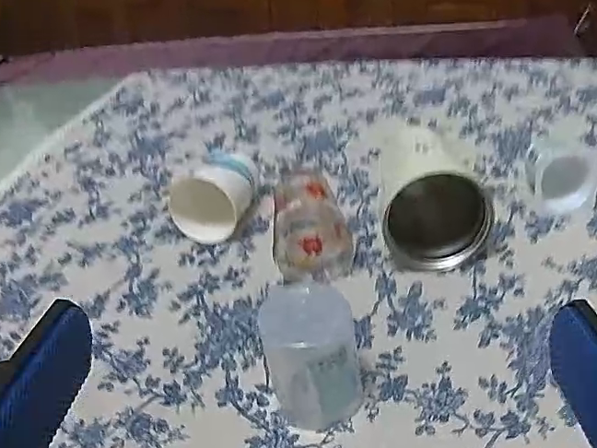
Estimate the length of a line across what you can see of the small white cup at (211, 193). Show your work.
True size: about 6.7 cm
Endpoints: (184, 175), (244, 215)
Apparent size = sqrt((244 - 184)^2 + (215 - 175)^2) = 72 px
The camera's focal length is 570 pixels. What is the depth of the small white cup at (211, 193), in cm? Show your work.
Distance from the camera = focal length * true size / apparent size = 570 * 6.7 / 72 = 53.0 cm
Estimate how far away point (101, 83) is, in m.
1.038
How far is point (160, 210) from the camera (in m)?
0.596
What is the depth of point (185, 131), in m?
0.776
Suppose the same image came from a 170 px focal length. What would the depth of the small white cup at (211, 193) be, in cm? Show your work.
Distance from the camera = focal length * true size / apparent size = 170 * 6.7 / 72 = 15.8 cm
